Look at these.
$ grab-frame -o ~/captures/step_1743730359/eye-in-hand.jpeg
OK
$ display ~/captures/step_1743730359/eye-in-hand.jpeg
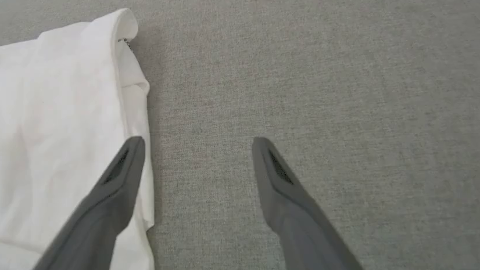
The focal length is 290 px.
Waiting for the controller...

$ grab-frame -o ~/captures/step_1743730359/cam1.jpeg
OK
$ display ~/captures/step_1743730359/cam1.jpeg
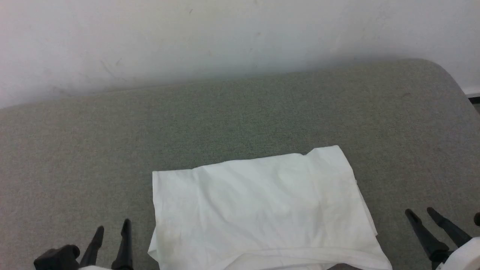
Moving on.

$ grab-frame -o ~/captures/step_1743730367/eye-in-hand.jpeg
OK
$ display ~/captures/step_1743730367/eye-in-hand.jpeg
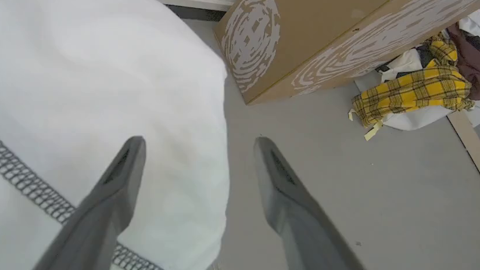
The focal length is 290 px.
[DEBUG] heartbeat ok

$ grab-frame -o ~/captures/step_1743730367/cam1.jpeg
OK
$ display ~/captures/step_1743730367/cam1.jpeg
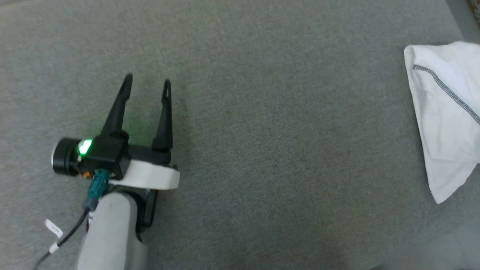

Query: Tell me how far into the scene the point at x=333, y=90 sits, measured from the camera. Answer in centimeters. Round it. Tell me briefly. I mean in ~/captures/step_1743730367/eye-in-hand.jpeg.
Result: About 100 cm from the camera.
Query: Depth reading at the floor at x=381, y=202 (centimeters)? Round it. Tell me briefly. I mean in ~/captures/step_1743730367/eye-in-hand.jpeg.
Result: It's roughly 93 cm from the lens.
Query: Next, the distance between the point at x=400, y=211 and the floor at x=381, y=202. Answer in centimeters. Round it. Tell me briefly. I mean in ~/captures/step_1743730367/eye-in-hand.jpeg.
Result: Roughly 8 cm in a straight line.
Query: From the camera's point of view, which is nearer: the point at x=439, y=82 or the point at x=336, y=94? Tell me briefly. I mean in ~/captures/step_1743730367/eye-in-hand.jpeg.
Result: The point at x=439, y=82 is nearer the lens.
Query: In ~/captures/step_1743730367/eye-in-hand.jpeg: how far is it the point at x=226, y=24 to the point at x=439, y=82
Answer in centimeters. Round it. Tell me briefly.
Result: roughly 57 cm
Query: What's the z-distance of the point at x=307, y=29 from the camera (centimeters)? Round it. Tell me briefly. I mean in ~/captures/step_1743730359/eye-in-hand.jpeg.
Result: The camera is 21 cm from the point at x=307, y=29.
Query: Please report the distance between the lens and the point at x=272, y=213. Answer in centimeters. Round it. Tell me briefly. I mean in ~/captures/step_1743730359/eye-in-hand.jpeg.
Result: Depth: 9 cm.
